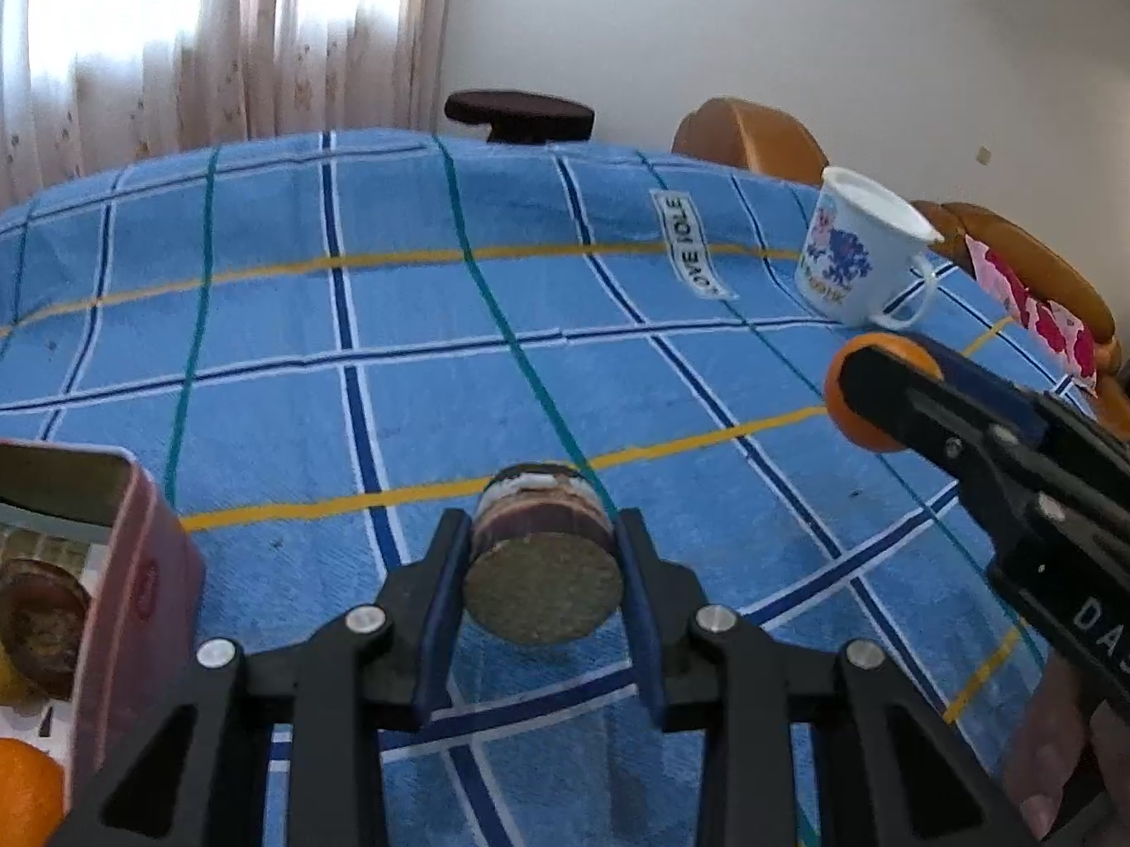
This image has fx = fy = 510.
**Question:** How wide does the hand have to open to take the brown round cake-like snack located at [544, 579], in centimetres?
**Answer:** 2.8 centimetres

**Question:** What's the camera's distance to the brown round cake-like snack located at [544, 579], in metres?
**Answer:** 0.097 metres

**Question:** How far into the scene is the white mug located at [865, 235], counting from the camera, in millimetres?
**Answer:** 278 millimetres

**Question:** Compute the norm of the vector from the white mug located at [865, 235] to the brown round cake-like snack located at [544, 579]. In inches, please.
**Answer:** 12.5 inches

